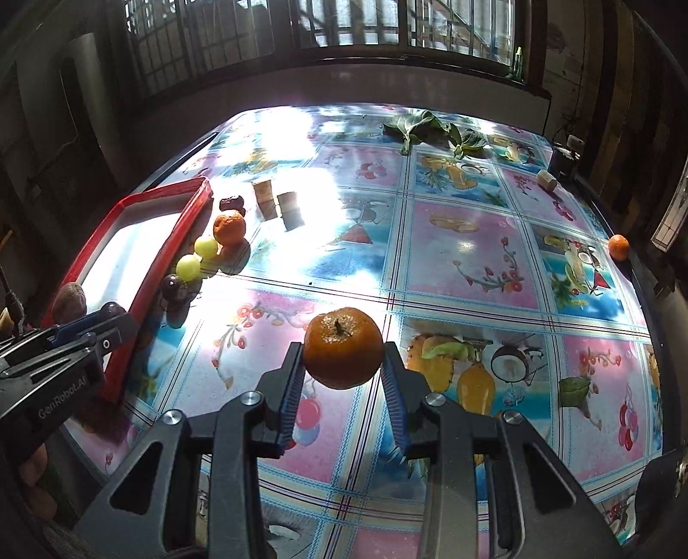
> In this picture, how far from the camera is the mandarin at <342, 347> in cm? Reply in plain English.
The depth is 10.2 cm.
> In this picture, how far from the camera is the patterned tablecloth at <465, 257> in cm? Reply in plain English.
The depth is 22.6 cm.
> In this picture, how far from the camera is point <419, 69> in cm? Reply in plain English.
The depth is 89.8 cm.
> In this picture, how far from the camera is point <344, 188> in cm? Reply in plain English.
The depth is 30.6 cm.
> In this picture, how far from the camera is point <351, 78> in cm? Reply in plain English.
The depth is 101.2 cm.
